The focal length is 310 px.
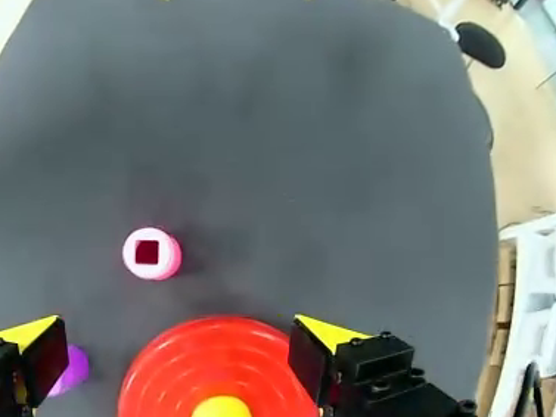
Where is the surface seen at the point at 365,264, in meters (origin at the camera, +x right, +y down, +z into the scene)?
(0.082, 0.050, 0.277)

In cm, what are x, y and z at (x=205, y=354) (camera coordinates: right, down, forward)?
(-4.9, 11.0, 21.3)

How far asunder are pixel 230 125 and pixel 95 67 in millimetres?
166

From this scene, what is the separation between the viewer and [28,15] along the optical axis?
0.267 metres

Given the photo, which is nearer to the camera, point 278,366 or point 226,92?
point 278,366

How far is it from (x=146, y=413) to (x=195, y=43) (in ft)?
1.180

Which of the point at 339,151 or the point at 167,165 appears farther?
the point at 339,151

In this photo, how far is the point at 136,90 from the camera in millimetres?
271

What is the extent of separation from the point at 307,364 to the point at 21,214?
0.283m

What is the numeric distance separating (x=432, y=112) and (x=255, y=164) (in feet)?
0.781

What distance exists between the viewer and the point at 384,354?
7.3 centimetres

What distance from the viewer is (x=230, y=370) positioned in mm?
213

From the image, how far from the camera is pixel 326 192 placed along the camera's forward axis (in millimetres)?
285

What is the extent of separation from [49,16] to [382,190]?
1.503 ft

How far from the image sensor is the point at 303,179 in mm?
283

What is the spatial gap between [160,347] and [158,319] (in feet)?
0.093

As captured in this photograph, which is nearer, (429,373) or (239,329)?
(239,329)

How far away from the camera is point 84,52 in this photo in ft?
0.887

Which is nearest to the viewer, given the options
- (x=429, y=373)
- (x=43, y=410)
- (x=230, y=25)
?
(x=43, y=410)

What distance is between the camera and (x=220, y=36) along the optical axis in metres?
0.305

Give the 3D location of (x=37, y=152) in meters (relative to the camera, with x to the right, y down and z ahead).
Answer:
(-0.231, -0.059, 0.236)

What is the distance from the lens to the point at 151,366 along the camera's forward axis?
0.201 metres

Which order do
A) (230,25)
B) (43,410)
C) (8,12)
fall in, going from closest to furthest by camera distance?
(43,410) < (230,25) < (8,12)
